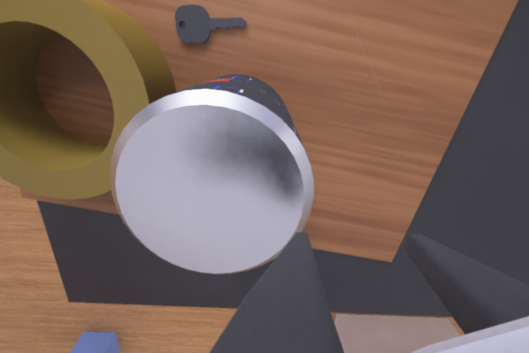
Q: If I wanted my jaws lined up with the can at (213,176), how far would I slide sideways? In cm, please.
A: About 4.6 cm left, I think.
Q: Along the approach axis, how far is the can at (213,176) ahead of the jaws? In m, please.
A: About 0.015 m.
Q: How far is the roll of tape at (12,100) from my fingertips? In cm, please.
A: The gap is 21.4 cm.
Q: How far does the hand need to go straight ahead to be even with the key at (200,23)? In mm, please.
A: Something like 120 mm.
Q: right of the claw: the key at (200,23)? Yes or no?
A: No
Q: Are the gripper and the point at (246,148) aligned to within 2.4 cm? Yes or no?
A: No
